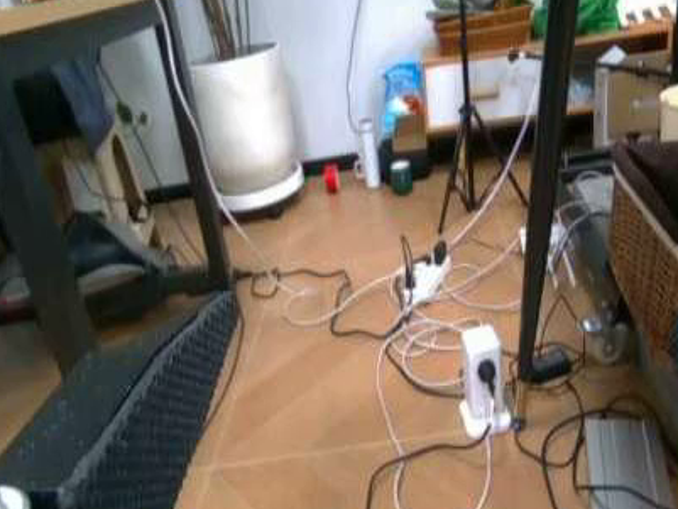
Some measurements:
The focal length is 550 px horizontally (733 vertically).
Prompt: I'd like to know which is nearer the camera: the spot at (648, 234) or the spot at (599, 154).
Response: The spot at (648, 234).

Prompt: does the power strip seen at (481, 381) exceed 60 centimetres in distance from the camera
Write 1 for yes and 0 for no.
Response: 1

